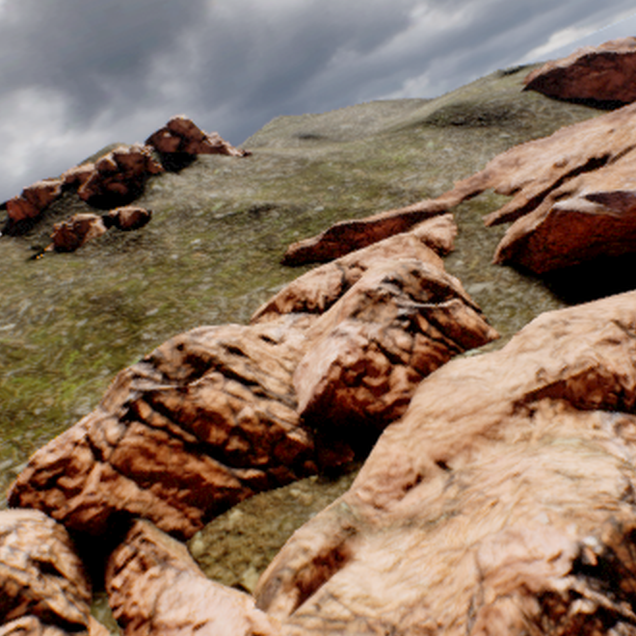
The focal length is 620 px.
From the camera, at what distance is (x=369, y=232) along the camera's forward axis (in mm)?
60961

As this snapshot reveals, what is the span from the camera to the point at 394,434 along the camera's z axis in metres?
35.7

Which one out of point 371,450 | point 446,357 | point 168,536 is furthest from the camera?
point 446,357

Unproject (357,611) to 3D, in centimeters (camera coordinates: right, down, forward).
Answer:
(170, 1174, 2600)

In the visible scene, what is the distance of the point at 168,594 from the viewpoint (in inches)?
1225

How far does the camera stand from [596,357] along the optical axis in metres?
33.3

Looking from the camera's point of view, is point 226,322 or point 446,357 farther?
point 226,322

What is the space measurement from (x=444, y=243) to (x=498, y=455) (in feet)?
93.1

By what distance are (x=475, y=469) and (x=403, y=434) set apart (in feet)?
16.4

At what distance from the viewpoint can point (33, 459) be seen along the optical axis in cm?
3752

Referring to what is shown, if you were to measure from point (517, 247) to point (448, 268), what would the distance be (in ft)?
20.9

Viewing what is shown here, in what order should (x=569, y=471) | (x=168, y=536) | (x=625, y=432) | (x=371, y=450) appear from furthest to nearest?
(x=371, y=450) > (x=168, y=536) > (x=625, y=432) > (x=569, y=471)

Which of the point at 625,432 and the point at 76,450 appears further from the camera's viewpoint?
the point at 76,450

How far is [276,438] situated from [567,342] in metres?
18.1

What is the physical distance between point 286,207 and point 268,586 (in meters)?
51.3

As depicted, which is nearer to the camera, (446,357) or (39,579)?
(39,579)

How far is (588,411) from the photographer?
32128mm

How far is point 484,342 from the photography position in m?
42.5

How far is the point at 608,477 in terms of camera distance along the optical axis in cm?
2373

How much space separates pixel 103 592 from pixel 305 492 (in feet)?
36.8

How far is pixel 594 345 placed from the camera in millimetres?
34730

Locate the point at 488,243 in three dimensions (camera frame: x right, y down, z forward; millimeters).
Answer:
(15757, -6917, 55213)

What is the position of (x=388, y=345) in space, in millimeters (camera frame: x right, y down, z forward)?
(4634, 1674, 39741)
